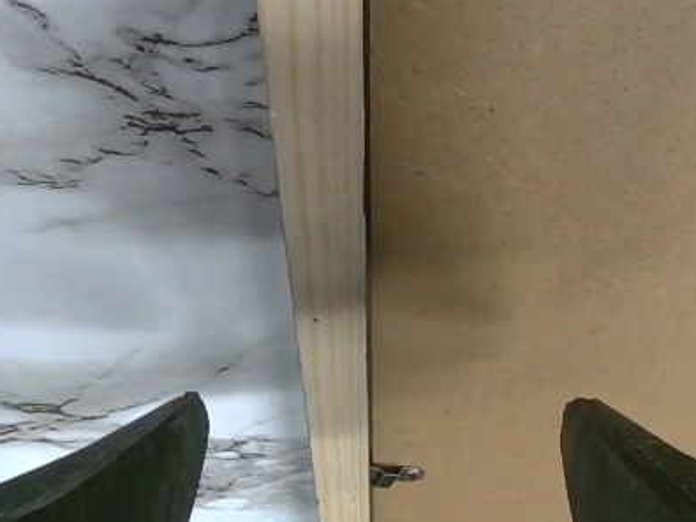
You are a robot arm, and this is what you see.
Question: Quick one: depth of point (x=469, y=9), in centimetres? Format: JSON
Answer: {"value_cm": 12.7}

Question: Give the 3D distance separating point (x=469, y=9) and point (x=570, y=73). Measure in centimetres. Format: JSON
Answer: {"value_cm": 2.6}

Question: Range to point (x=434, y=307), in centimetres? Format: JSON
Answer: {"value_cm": 17.3}

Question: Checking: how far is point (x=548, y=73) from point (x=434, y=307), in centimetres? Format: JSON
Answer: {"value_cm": 6.3}

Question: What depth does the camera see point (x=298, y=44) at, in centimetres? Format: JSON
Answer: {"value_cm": 11.5}

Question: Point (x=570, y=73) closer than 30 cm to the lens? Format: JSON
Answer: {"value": true}

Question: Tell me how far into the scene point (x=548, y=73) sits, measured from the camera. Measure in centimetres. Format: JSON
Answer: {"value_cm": 13.7}

